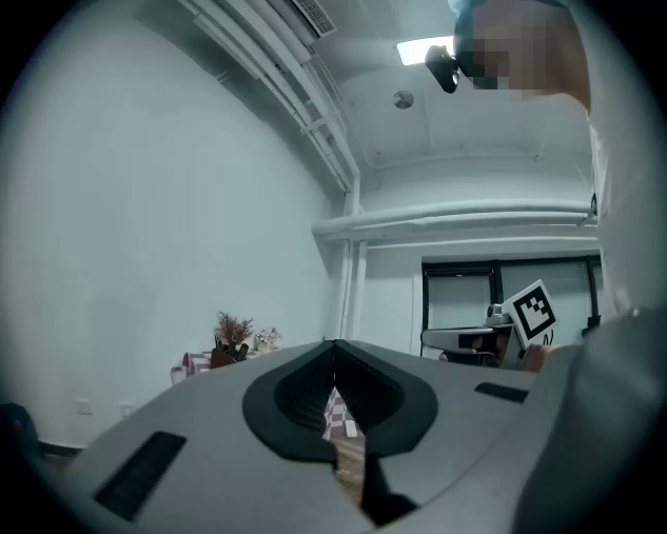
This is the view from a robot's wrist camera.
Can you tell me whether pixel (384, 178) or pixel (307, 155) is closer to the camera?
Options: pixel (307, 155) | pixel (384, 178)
pixel (307, 155)
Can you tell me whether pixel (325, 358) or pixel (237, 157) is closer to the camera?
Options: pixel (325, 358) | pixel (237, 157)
pixel (325, 358)
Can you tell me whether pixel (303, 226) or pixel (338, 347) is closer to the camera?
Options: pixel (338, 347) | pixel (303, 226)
pixel (338, 347)
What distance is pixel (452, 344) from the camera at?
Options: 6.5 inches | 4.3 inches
6.5 inches
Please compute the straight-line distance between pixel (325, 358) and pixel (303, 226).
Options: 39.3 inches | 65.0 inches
65.0 inches
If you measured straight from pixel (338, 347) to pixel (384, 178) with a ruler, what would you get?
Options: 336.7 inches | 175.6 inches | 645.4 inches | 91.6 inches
91.6 inches
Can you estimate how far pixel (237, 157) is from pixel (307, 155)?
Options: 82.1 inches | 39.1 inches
39.1 inches
